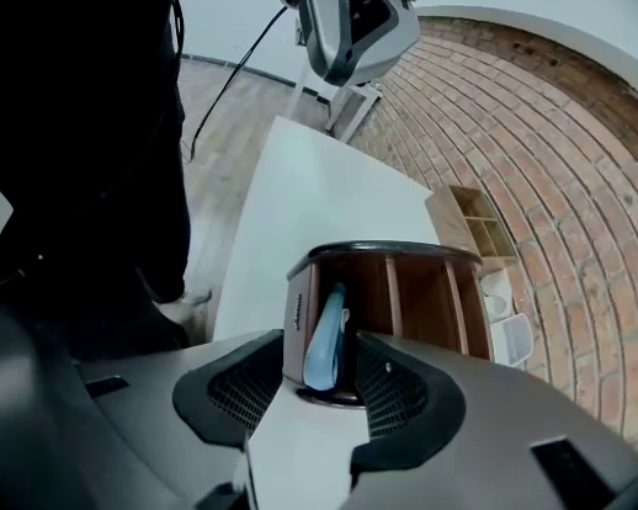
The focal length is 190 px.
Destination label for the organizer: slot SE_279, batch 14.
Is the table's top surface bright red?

No, it's white.

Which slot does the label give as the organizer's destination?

The label gives slot SE_279 as the destination.

checking depth order, point 214,259 or the point located at 405,260 nearer the camera?

point located at 405,260

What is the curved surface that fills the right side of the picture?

It is a brick wall.

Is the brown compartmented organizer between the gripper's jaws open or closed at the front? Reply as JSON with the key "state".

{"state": "open"}

